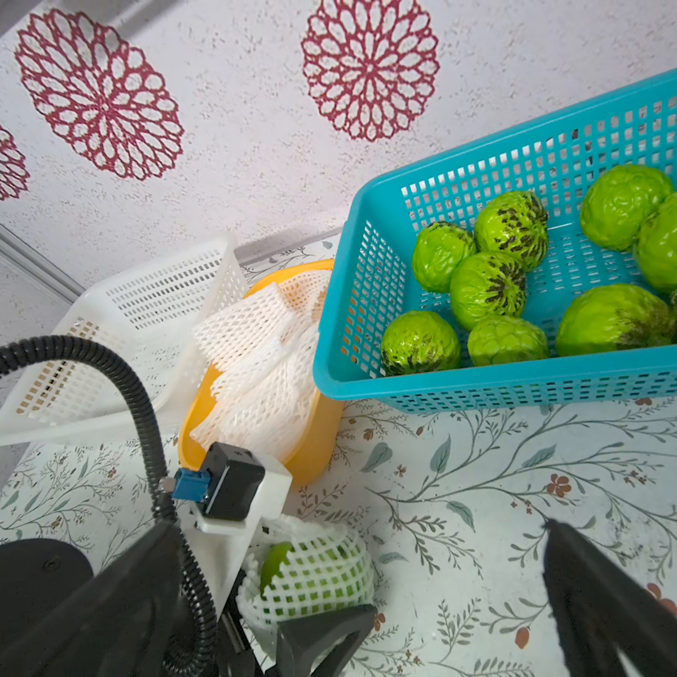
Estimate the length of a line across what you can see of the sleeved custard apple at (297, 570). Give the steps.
Actual span ≈ 8.5 cm
Edge pixels: (237, 601), (363, 538)
Apparent span = √((363 − 237)² + (601 − 538)²) = 141 px
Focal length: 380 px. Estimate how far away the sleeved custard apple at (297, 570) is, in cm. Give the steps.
Distance = focal length × actual span ÷ apparent span = 380 × 8.5 ÷ 141 = 22.9 cm
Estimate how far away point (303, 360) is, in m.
0.347
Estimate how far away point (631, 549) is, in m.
0.245
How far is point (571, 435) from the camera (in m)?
0.297
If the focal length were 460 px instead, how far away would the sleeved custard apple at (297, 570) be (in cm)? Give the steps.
Distance = focal length × actual span ÷ apparent span = 460 × 8.5 ÷ 141 = 27.7 cm
